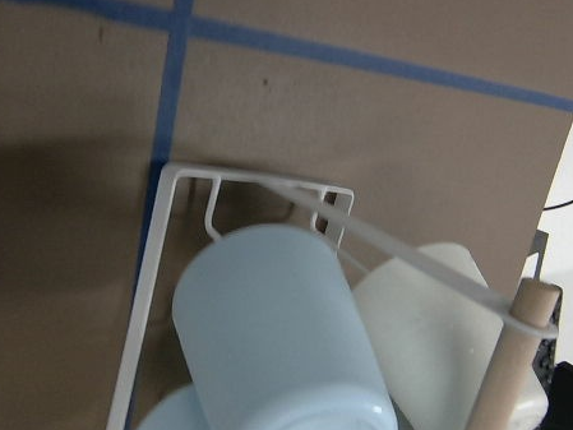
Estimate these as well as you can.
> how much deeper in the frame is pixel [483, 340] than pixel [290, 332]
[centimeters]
6.9 centimeters
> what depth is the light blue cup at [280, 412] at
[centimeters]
17.9 centimeters
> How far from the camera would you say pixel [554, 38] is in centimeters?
47.3 centimeters
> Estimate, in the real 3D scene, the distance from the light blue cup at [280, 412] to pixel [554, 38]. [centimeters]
41.2 centimeters
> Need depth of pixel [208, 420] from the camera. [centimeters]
20.0 centimeters
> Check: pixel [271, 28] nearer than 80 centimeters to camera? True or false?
true
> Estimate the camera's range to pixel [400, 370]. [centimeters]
27.1 centimeters
